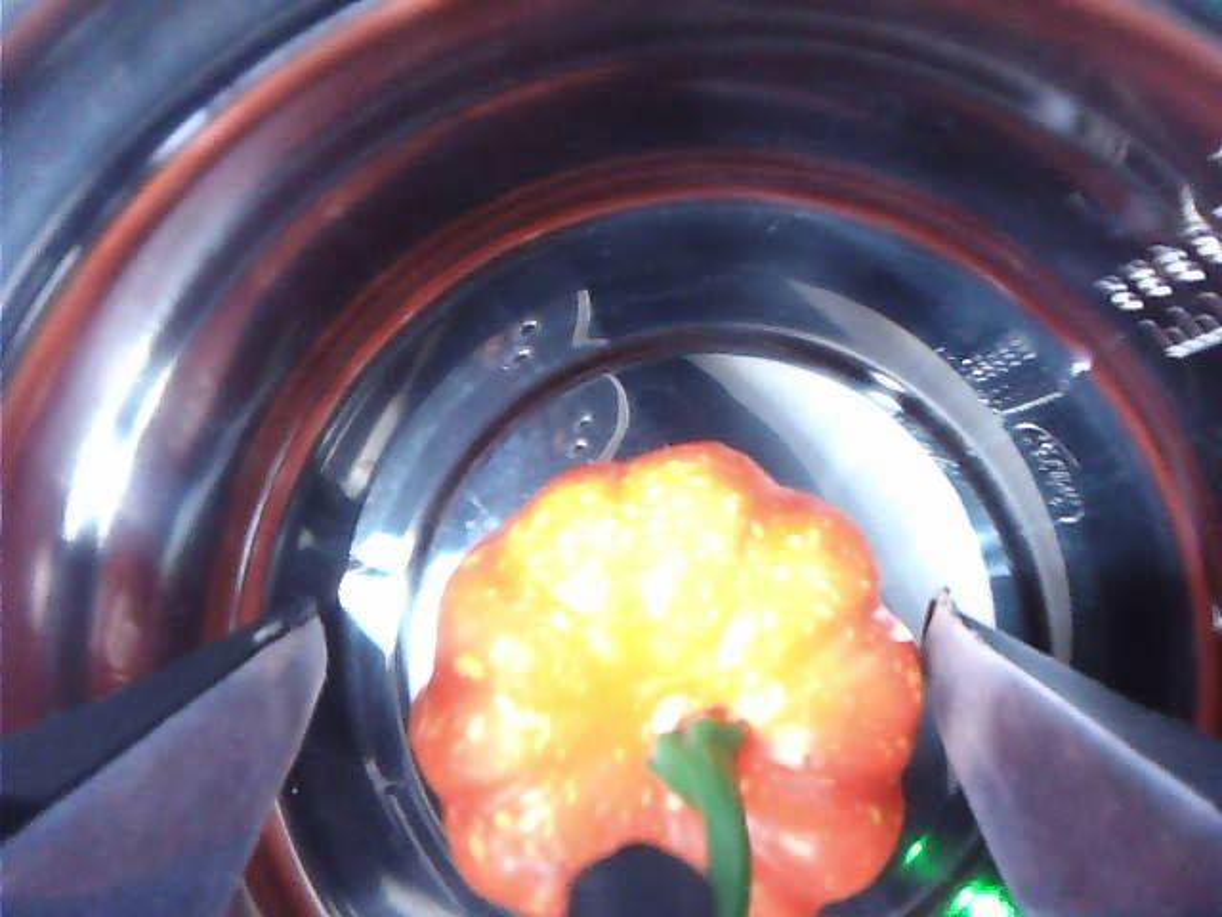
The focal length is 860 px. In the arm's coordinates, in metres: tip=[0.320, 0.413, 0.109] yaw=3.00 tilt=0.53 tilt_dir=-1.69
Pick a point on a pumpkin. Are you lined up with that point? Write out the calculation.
Pumpkin: at (669, 669)
Spot straight below the gripper: (625, 622)
Gap right in the image ≈ 0.006 m
Gap up in the image ≈ -0.005 m
Image right, in the arm's axes = (cos(yaw), sin(yaw)) = (cos(3.00), sin(3.00)) = (-0.990, 0.141)
Image up, in the arm's axes = (-sin(yaw), cos(yaw)) = (-0.141, -0.990)
Move = gap right · image right + gap up · image up = 0.006 · (-0.990, 0.141) + (-0.005) · (-0.141, -0.990) = (-0.005, 0.006) m
Target = tip + move = (0.320, 0.413) + (-0.005, 0.006) = (0.315, 0.419) m
Length of the move = √((-0.005)² + 0.006²) = 0.008 m
Lined up (within 0.02 m)? 0.008 < 0.02, so yes
